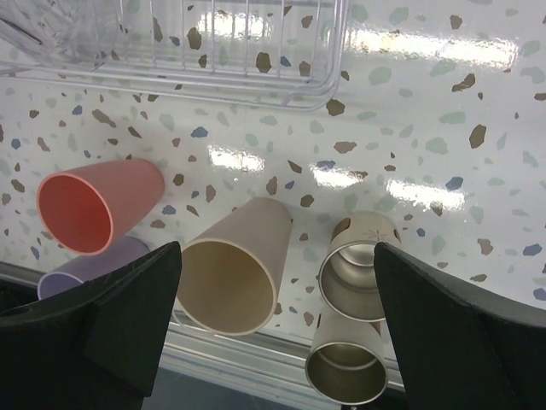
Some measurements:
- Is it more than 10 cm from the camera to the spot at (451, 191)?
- yes
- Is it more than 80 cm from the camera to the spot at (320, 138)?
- no
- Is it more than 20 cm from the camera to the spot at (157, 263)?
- no
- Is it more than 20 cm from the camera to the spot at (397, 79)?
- yes
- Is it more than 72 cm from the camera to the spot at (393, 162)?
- no
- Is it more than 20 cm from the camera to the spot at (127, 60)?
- yes
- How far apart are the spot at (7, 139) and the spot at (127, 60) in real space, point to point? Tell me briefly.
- Around 20.6 cm.
